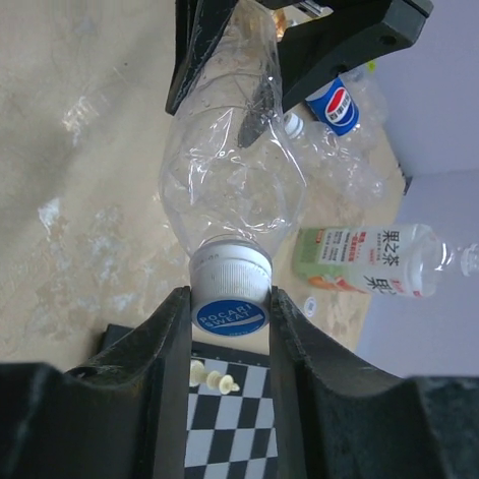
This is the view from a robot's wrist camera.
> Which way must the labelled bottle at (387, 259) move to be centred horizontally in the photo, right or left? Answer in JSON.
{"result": "left"}
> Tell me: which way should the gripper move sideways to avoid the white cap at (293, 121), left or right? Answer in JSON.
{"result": "left"}
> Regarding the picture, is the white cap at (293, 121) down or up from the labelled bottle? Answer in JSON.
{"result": "up"}
